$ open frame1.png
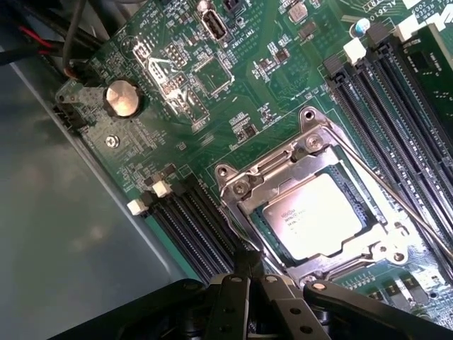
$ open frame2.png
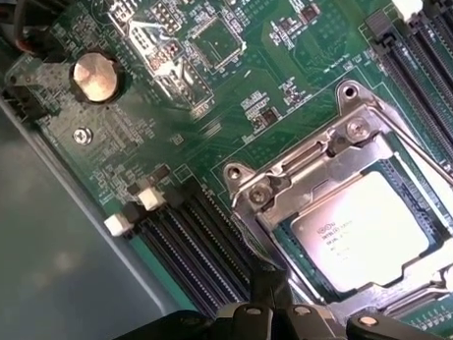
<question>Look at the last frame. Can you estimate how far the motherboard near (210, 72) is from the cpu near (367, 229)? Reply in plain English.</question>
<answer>The real-world distance between the cpu near (367, 229) and the motherboard near (210, 72) is approximately 8.8 cm.</answer>
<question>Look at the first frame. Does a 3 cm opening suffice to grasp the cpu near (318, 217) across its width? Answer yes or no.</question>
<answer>no</answer>
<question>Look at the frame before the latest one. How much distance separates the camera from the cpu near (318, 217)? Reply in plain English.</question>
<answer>The depth of the cpu near (318, 217) is 15.2 cm.</answer>
